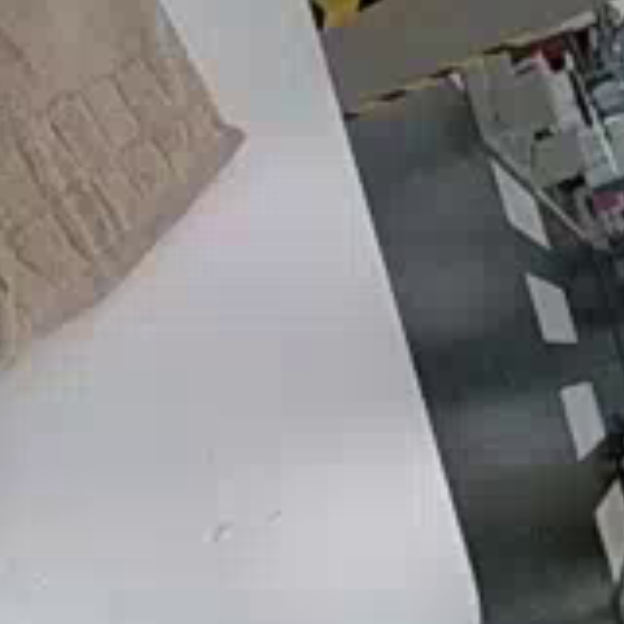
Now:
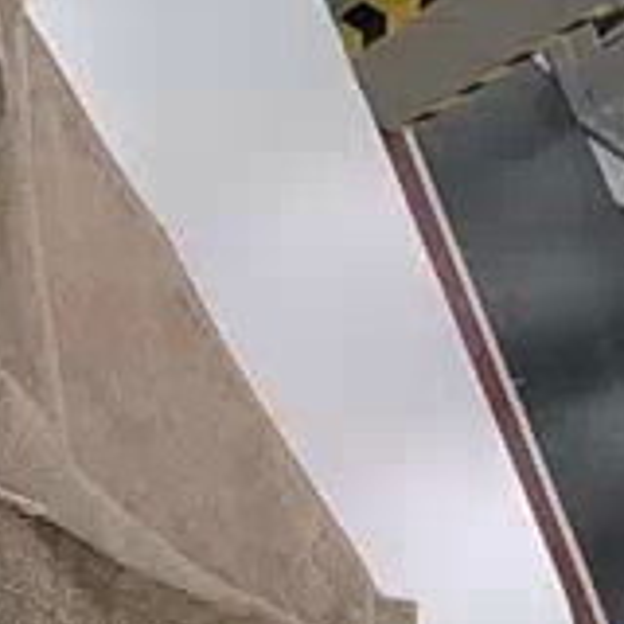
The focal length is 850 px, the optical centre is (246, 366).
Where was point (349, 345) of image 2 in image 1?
[307, 324]
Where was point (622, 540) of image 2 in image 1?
[485, 545]
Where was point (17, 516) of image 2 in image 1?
moved
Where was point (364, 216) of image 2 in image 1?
[326, 201]
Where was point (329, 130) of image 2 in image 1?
[300, 112]
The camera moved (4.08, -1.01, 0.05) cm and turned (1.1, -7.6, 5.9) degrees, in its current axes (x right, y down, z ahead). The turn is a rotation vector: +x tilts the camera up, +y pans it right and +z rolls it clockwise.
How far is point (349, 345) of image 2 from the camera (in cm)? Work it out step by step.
Match in image 1: (307, 324)
Lens distortion: small
With the camera's turn undone = (307, 324) rotated by (-1.1, 7.6, -5.9) degrees = (418, 328)
Shift in x = 418 − 349 = 69 px
Pixels from centre = 418 − 246 = 172 px
Depth = (focal length × move right − pixels from centre × move ahead) / shift = (850 × 4.08 − 172 × 0.05) / 69 = (3468 − 8.6) / 69 = 3459.4 / 69 = 50.1 cm
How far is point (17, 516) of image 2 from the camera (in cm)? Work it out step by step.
Match in image 1: it moved, so can't triangulate
Depth by eye ≈ 28.6 cm
